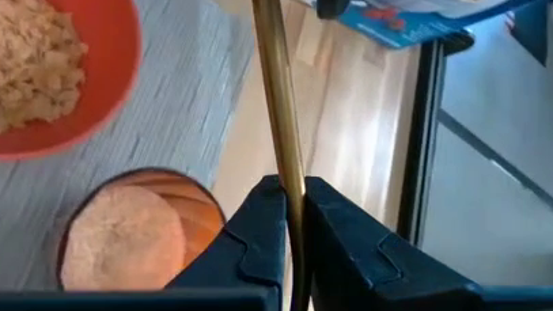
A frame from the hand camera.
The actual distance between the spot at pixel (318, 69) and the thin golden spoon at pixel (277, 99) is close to 36.0 cm.
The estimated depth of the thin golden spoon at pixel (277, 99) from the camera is 10.3 cm.
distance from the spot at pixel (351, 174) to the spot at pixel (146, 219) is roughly 25.9 cm
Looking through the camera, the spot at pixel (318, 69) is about 45.2 cm away.
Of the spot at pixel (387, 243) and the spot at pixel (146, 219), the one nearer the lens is the spot at pixel (387, 243).
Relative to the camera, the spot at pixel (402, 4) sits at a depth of 40.4 cm.
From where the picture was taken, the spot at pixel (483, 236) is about 205.8 cm away.
